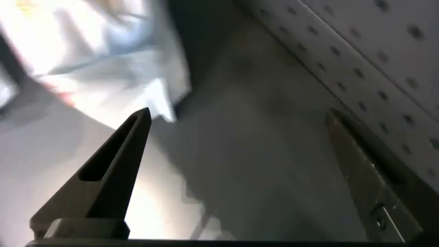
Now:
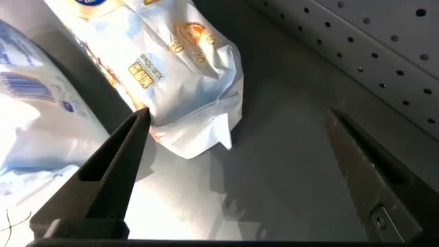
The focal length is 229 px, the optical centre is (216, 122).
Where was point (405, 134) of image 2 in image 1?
[312, 94]
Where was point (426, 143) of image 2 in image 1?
[330, 104]
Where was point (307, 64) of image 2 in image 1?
[228, 18]
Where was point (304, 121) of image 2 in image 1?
[215, 74]
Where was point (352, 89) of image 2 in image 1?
[268, 46]
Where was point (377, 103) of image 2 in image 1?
[291, 62]
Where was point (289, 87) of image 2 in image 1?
[205, 39]
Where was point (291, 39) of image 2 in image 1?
out of view
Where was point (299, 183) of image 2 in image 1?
[199, 134]
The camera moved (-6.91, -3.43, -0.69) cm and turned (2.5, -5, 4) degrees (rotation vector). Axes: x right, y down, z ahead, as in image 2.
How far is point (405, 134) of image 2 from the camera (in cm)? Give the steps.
Same point in image 1: (312, 94)
Lens distortion: small
Without the rotation = (312, 94) rotated by (-2.5, 5, -4) degrees = (334, 96)
Parallax in x = 334 − 405 = -71 px
Pixels from centre = 334 − 216 = 118 px
Depth = (focal length × move right − pixels from centre × move ahead) ÷ parallax = (229 × (-6.91) − 118 × (-0.69)) ÷ (-71) = (-1582.39 − (-81.42)) ÷ (-71) = -1500.97 ÷ (-71) = 21.1 cm
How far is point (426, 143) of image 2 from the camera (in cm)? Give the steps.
Same point in image 1: (330, 104)
Lens distortion: small
Without the rotation = (330, 104) rotated by (-2.5, 5, -4) degrees = (354, 104)
Parallax in x = 354 − 426 = -72 px
Pixels from centre = 354 − 216 = 138 px
Depth = (focal length × move right − pixels from centre × move ahead) ÷ parallax = (229 × (-6.91) − 138 × (-0.69)) ÷ (-72) = (-1582.39 − (-95.22)) ÷ (-72) = -1487.17 ÷ (-72) = 20.7 cm
